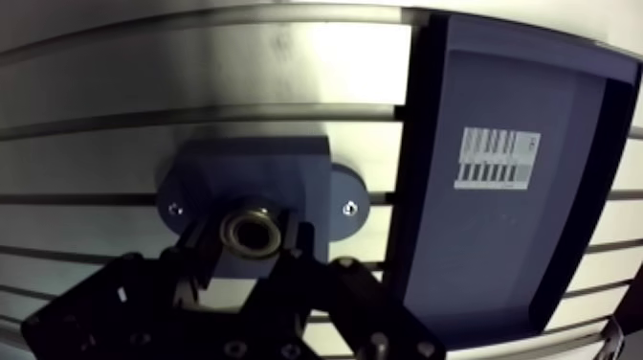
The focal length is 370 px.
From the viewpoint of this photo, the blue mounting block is 17.0 centimeters away.
